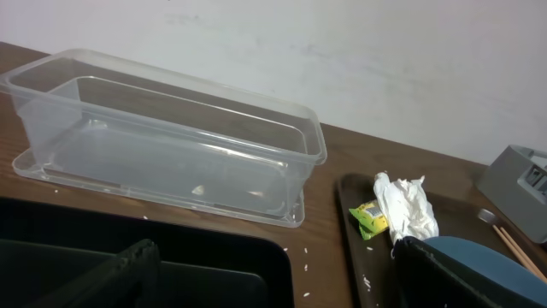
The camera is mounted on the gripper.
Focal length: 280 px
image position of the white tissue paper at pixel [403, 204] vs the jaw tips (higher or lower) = Higher.
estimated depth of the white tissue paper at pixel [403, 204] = 36.2 cm.
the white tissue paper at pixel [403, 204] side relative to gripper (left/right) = Right.
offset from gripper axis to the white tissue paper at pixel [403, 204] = Right by 16.8 cm, then down by 14.5 cm.
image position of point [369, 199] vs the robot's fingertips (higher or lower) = Higher.
